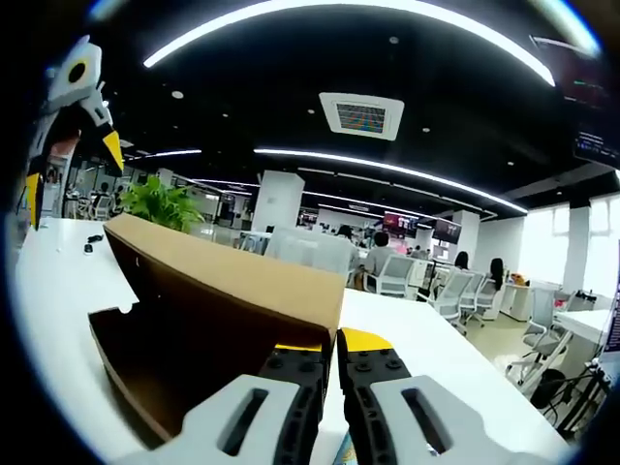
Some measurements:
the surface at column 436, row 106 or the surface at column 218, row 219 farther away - the surface at column 218, row 219
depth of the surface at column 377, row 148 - 11 feet
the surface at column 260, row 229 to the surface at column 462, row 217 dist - 16 feet
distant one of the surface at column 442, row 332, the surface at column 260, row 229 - the surface at column 260, row 229
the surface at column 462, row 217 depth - 14 feet
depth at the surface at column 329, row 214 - 14 feet
